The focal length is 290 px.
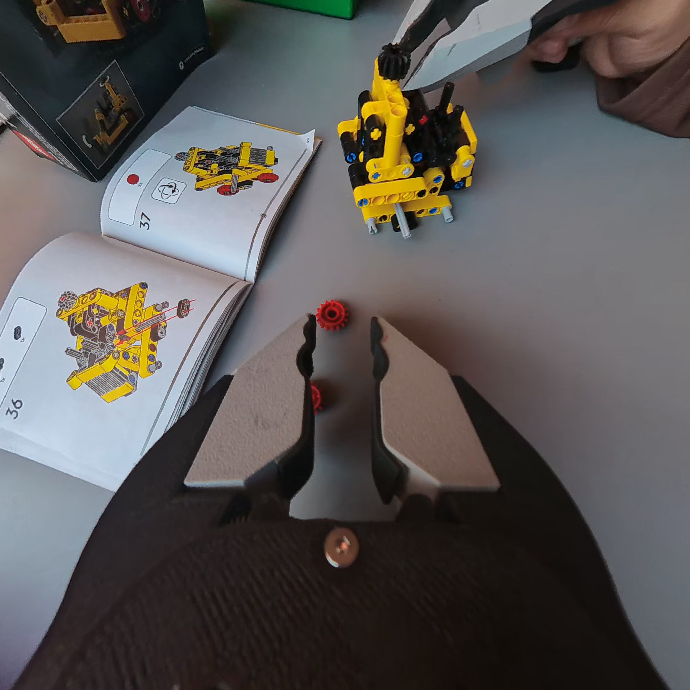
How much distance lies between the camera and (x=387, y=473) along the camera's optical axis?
7.2 centimetres

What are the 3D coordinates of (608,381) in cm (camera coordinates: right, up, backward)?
(14.0, -1.9, -15.4)

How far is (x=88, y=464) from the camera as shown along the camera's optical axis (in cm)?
13.5

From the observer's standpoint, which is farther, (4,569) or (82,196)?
(82,196)

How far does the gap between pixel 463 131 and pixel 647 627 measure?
9.59 inches

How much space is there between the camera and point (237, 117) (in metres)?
0.208

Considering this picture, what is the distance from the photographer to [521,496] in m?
0.061

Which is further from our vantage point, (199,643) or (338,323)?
(338,323)

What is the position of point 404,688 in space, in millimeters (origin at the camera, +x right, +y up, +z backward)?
(8, -43, -37)

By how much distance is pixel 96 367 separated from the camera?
0.456 feet

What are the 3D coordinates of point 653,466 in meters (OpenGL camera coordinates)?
(0.151, -0.060, -0.142)

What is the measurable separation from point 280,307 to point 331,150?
0.399ft

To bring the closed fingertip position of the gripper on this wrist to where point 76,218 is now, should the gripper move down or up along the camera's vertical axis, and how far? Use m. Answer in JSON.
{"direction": "up", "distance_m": 0.065}

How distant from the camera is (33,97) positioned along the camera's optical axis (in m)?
0.143

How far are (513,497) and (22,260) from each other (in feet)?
0.878

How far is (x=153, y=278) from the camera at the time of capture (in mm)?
151

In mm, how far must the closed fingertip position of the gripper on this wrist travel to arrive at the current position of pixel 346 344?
17

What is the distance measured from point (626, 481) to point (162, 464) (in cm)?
19.6

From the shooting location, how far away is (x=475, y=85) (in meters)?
0.218

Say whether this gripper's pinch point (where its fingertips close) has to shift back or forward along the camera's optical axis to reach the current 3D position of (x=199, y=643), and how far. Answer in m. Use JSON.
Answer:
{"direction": "back", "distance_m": 0.112}

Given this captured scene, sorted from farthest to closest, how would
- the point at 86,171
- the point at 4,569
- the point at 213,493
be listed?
the point at 86,171
the point at 4,569
the point at 213,493

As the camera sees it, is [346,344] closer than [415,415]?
No

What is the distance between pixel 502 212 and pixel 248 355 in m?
0.181

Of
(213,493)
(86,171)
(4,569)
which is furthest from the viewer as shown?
(86,171)

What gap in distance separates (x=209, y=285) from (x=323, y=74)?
19.5cm

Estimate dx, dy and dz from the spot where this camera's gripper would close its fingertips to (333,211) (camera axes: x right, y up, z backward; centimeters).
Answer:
(-0.7, 7.0, -3.3)

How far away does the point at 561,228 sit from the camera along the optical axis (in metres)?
0.182
